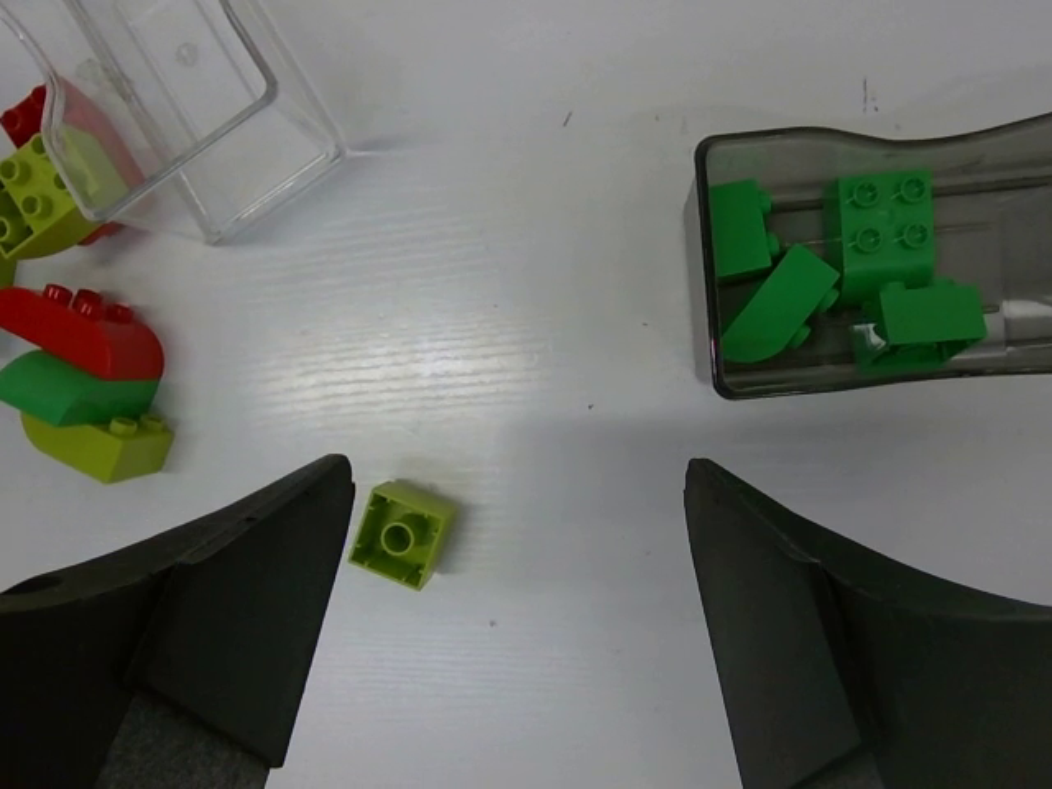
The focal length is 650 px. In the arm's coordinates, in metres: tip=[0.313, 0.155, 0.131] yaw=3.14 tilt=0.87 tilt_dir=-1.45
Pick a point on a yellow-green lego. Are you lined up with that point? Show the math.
Yellow-green lego: pixel (119, 451)
Where the gripper would land if lowered straight down: (567, 434)
Offset right in the picture ~ -0.173 m
Offset up in the picture ~ -0.007 m
Picture right, in the arm's axes = (cos(yaw), sin(yaw)) = (cos(3.14), sin(3.14)) = (-1.000, 0.002)
Picture up, in the arm's axes = (-sin(yaw), cos(yaw)) = (-0.002, -1.000)
Move = offset right * picture right + offset up * picture up = -0.173 * (-1.000, 0.002) + (-0.007) * (-0.002, -1.000) = (0.173, 0.007) m
New position = tip + move = (0.313, 0.155) + (0.173, 0.007) = (0.486, 0.162) m
Distance to move = sqrt(0.173**2 + 0.007**2) = 0.173 m
Lined up (within 0.02 m)? 0.173 >= 0.02, so no
